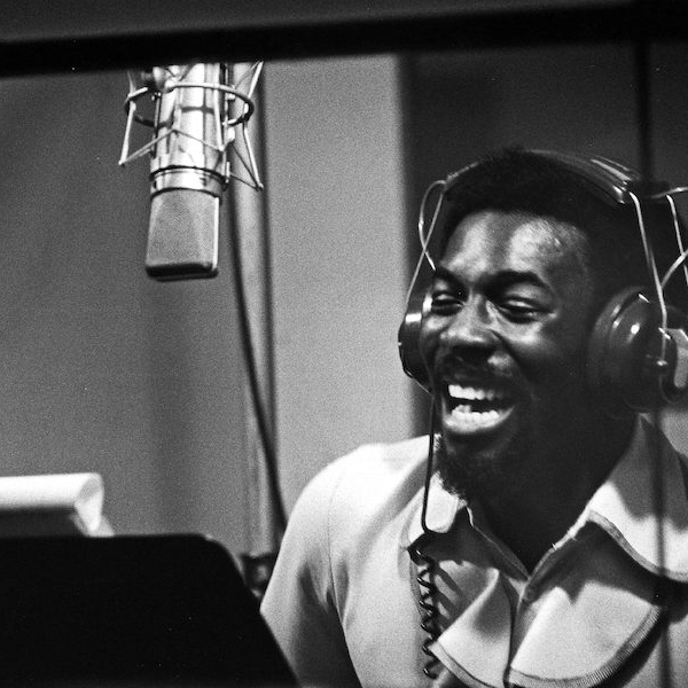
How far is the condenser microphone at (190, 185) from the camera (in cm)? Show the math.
Edges: (195, 64), (184, 280)
Physical size across the line of sight ~ 16.7 cm
Apparent size = sqrt((195 - 184)**2 + (280 - 64)**2) = 216 px
Focal length ~ 2900 px
Distance from the camera = focal length * physical size / apparent size = 2900 * 16.7 / 216 = 224.2 cm
